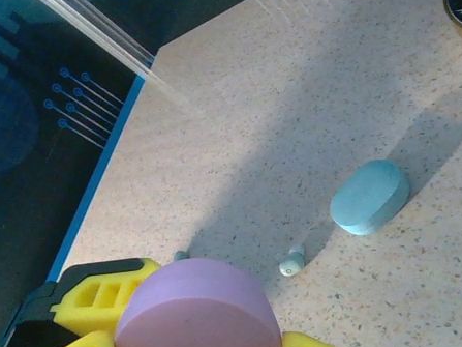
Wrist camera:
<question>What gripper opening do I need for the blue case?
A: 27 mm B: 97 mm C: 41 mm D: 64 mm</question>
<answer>C</answer>
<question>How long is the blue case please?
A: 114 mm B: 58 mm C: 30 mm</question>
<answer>B</answer>
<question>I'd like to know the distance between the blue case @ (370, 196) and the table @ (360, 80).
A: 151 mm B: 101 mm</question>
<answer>A</answer>
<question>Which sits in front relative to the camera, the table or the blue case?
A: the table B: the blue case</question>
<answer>B</answer>
